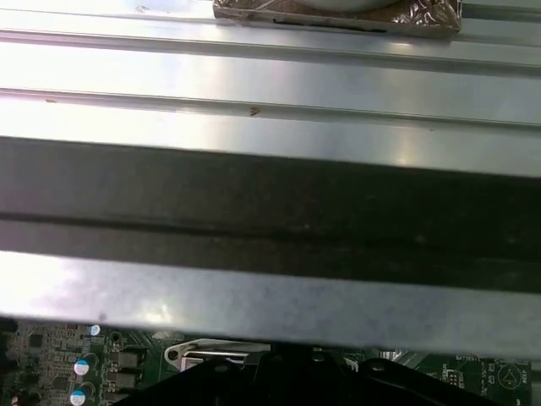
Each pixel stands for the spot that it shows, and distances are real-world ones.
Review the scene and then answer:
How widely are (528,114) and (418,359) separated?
0.553 feet

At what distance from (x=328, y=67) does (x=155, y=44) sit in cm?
11.6

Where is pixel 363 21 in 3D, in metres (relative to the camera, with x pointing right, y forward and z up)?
(0.061, 0.212, 0.118)

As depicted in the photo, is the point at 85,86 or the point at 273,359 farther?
the point at 85,86

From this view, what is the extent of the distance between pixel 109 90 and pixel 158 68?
0.035m

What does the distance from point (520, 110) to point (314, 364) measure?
7.99 inches

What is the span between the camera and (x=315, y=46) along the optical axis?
0.220 m

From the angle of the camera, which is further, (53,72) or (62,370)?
(53,72)

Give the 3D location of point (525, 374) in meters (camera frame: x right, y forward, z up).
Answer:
(0.136, 0.176, -0.089)

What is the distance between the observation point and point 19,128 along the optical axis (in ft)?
0.713

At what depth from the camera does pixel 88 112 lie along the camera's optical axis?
219 millimetres

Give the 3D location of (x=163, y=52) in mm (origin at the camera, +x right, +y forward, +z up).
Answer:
(-69, 221, 102)

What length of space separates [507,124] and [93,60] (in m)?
0.273

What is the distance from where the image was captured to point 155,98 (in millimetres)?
217

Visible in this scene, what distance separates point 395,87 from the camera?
0.217 metres

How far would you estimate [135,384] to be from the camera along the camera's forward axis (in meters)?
0.171

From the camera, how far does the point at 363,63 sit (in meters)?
0.219

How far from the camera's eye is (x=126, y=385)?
0.170m

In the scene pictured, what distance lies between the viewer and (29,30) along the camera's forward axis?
22.1 cm

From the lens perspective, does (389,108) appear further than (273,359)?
Yes

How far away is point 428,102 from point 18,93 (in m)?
0.269
